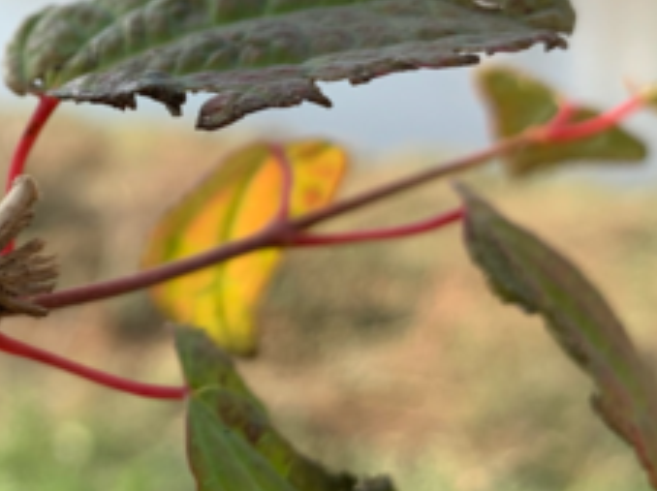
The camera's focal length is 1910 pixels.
Is it the yellow leaf near [236, 219] or the green leaf near [289, 24] that's farther from the camera?
A) the green leaf
B) the yellow leaf
B) the yellow leaf
how far away is the reddish leaf near [585, 347] from the camera in this shot
A) 28.3 cm
B) 17.6 cm
C) 10.9 cm
D) 45.6 cm
B) 17.6 cm
To grasp the yellow leaf near [236, 219], what opening width is needed?
1.4 cm
